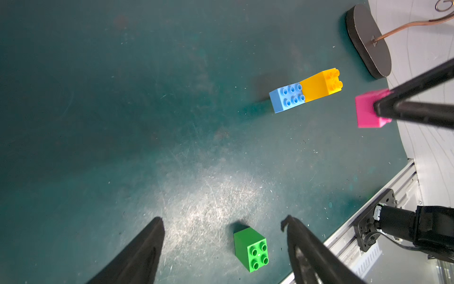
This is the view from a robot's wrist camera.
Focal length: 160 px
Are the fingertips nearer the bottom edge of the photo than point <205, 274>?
No.
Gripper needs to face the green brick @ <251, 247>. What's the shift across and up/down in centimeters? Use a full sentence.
Getting the TCP in line with the green brick @ <251, 247> takes 3.4 centimetres right and 12.3 centimetres down.
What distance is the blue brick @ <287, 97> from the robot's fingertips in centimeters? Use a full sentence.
The blue brick @ <287, 97> is located 19.5 centimetres from the end effector's fingertips.
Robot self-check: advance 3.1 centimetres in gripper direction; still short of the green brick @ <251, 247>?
Yes.
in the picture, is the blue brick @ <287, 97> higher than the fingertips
Yes.
